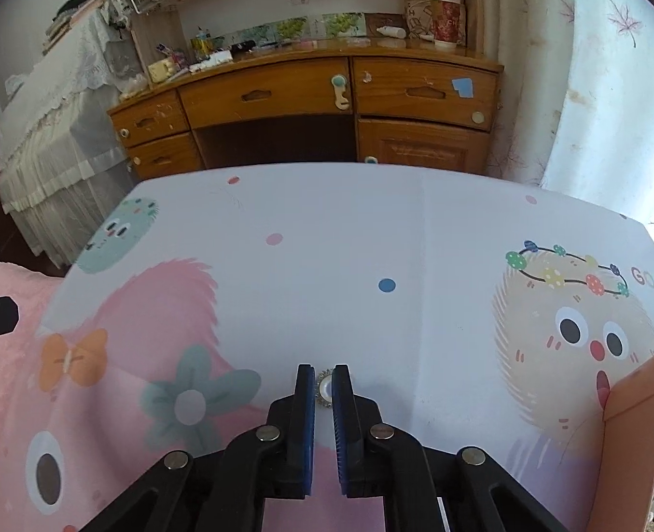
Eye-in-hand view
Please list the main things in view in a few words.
Wooden desk, curtain, cartoon-printed surface, black gripper, small ring-shaped object
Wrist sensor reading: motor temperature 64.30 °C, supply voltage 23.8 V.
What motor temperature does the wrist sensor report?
The wrist sensor reports a motor temperature of 64.30 °C.
What is the distance between the camera and the spot at pixel <453, 468>?
5.9 cm
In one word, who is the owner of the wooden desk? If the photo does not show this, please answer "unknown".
Unknown
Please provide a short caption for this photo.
Robot gripper above a cartoon-printed surface
Distance of the desk at <355, 241> from the lens?
21.4 cm
